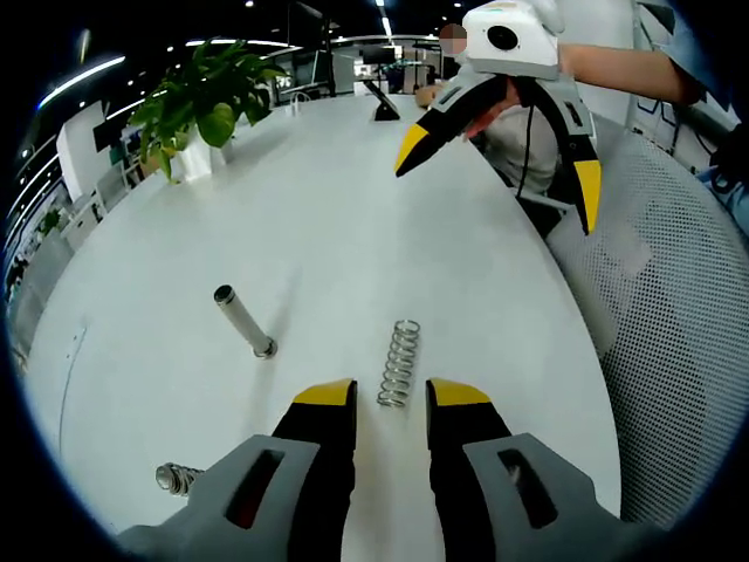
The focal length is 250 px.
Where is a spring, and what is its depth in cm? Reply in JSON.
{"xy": [400, 363], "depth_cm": 13.2}
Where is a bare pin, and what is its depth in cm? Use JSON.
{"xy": [244, 321], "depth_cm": 11.7}
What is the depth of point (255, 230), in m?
0.24
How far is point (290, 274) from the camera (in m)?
0.19
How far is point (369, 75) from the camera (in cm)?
412.0
